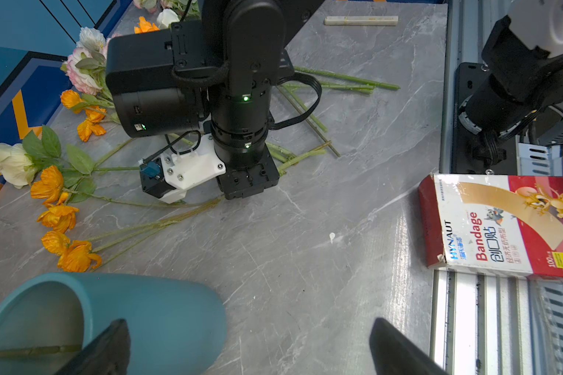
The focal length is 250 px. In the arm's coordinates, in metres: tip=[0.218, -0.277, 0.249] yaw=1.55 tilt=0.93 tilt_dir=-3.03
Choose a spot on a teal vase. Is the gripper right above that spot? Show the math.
Teal vase: pixel (158, 319)
Spot straight below the gripper: (282, 324)
Offset right in the picture ~ -0.077 m
Offset up in the picture ~ 0.005 m
Picture right, in the arm's axes = (cos(yaw), sin(yaw)) = (cos(1.55), sin(1.55)) = (0.021, 1.000)
Picture up, in the arm's axes = (-sin(yaw), cos(yaw)) = (-1.000, 0.021)
Move = offset right * picture right + offset up * picture up = -0.077 * (0.021, 1.000) + 0.005 * (-1.000, 0.021) = (-0.007, -0.077) m
Goal = tip + move = (0.218, -0.277) + (-0.007, -0.077) = (0.211, -0.354) m
Distance to move = sqrt((-0.007)**2 + (-0.077)**2) = 0.077 m
Lined up (within 0.02 m)? 0.077 >= 0.02, so no
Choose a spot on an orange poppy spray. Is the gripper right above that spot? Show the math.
Orange poppy spray: pixel (59, 216)
Spot straight below the gripper: (282, 324)
Offset right in the picture ~ -0.330 m
Offset up in the picture ~ 0.141 m
Picture right, in the arm's axes = (cos(yaw), sin(yaw)) = (cos(1.55), sin(1.55)) = (0.021, 1.000)
Picture up, in the arm's axes = (-sin(yaw), cos(yaw)) = (-1.000, 0.021)
Move = offset right * picture right + offset up * picture up = -0.330 * (0.021, 1.000) + 0.141 * (-1.000, 0.021) = (-0.148, -0.327) m
Goal = tip + move = (0.218, -0.277) + (-0.148, -0.327) = (0.070, -0.604) m
Distance to move = sqrt((-0.148)**2 + (-0.327)**2) = 0.359 m
Lined up (within 0.02 m)? 0.359 >= 0.02, so no
